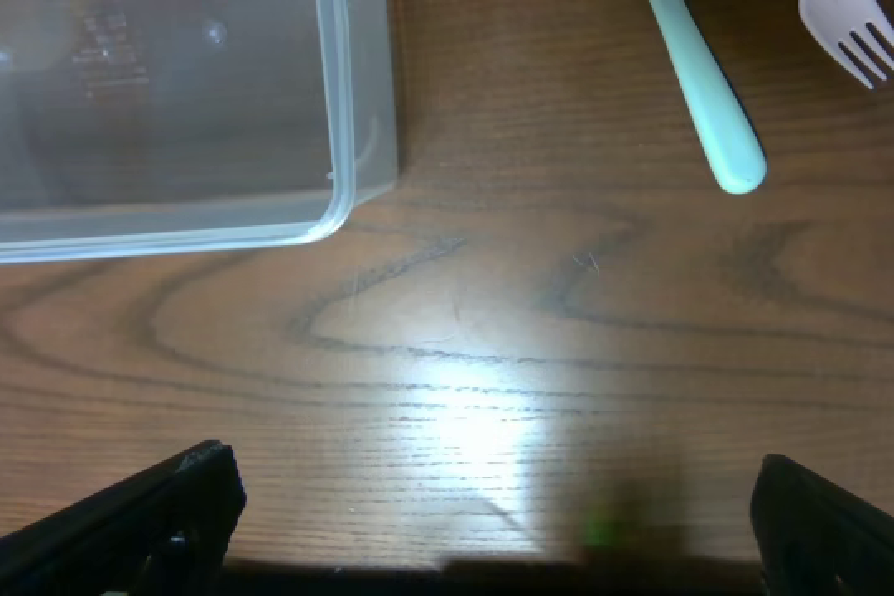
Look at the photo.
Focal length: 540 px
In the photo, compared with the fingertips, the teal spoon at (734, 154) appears higher.
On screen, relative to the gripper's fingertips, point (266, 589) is lower.
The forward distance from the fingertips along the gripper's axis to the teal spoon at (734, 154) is 7 inches.
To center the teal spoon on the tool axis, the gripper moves 4 inches right and 1 inch up.
